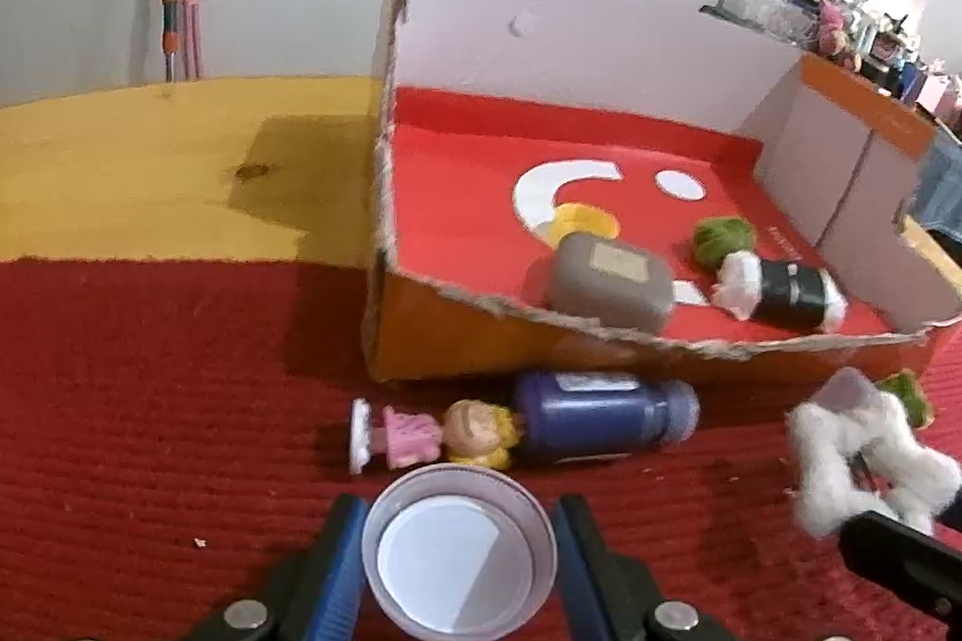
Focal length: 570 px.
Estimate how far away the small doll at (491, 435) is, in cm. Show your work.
Actual size ~ 2.2 cm
Endpoints: (443, 427), (519, 441)
Apparent size = sqrt((519 - 443)**2 + (441 - 427)**2) = 77 px
Distance from the camera = focal length * actual size / apparent size = 570 * 2.2 / 77 = 16.3 cm
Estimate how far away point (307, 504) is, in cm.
14.9
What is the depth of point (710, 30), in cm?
28.8
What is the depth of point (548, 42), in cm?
29.1
